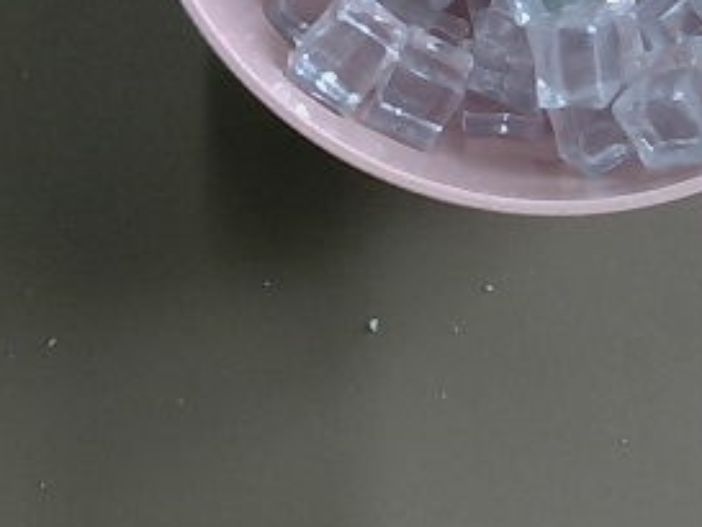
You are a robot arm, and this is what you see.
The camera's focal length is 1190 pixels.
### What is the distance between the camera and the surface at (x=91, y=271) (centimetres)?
Maybe 38 cm.

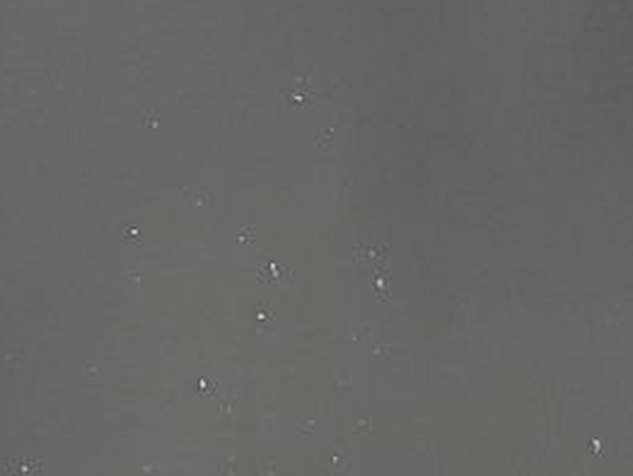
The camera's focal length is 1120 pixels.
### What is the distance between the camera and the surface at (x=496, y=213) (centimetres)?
Maybe 30 cm.

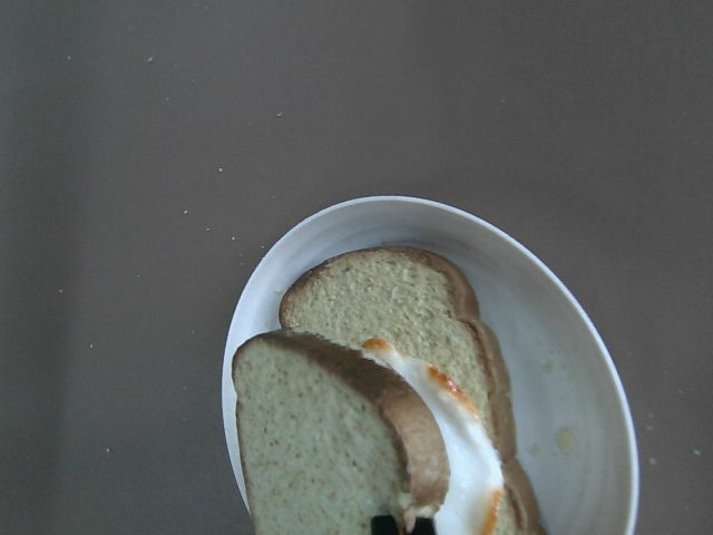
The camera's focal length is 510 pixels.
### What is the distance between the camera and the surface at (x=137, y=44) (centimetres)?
Maybe 36 cm.

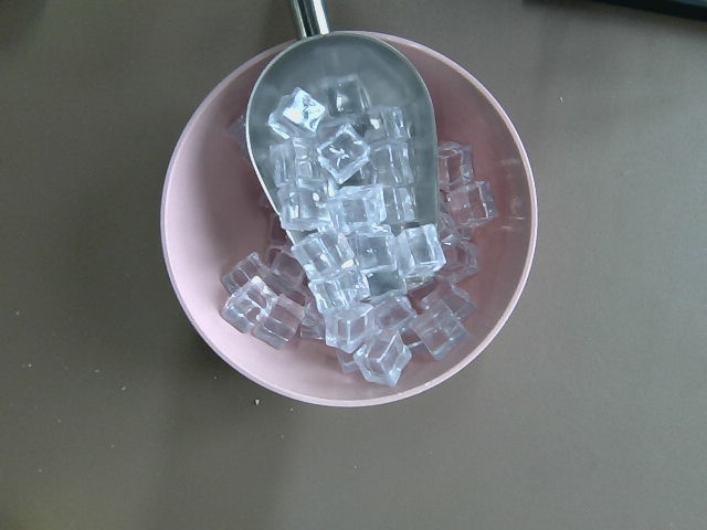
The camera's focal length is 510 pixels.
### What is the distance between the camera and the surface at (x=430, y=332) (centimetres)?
Maybe 29 cm.

